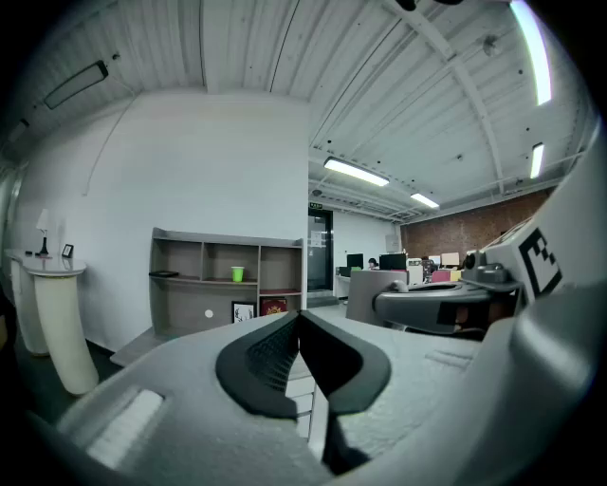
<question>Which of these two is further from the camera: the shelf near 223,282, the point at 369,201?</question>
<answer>point at 369,201</answer>
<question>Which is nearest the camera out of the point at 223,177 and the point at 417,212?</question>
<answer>point at 223,177</answer>
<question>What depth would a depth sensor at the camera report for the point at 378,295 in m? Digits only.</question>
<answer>0.127</answer>
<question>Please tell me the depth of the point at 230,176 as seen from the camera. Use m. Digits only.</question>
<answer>0.875</answer>
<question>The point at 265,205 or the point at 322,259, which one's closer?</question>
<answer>point at 265,205</answer>
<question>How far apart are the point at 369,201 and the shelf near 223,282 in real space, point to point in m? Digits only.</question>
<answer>3.984</answer>
